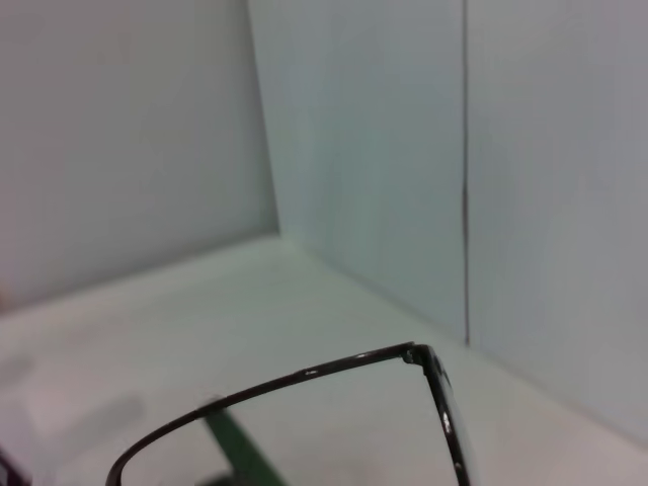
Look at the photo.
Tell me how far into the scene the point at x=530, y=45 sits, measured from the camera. 42.8 cm.
